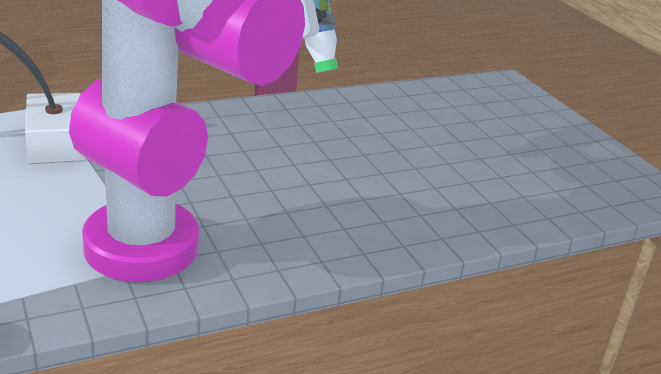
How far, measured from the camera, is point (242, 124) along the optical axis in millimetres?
1338

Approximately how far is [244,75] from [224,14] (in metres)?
0.064

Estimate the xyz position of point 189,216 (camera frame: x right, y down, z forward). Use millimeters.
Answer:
(-172, 36, 1038)

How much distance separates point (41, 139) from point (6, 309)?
12.37 inches

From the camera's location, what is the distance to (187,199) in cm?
113.8

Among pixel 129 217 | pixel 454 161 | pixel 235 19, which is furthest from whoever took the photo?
pixel 454 161

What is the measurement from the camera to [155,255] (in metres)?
0.963

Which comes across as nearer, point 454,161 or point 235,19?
point 235,19

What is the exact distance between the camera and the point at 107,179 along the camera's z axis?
950 mm

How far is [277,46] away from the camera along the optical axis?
2.868 ft

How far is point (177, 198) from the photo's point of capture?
113.7 cm

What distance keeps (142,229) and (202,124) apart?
0.141 meters

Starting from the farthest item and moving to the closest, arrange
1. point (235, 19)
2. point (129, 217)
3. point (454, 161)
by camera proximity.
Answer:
point (454, 161)
point (129, 217)
point (235, 19)

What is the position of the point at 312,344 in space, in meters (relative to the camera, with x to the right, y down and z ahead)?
(-0.046, 0.409, 2.208)

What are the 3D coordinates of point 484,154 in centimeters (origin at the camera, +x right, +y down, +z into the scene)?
(24.1, -5.1, 132.9)

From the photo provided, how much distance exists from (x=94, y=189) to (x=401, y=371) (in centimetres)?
122.6

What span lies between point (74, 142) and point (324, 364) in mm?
1331

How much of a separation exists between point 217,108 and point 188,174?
438mm

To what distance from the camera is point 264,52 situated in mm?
861

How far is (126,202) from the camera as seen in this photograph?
37.28 inches

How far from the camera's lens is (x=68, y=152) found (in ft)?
3.863

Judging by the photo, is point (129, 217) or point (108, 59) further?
point (129, 217)

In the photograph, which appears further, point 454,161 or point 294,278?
point 454,161
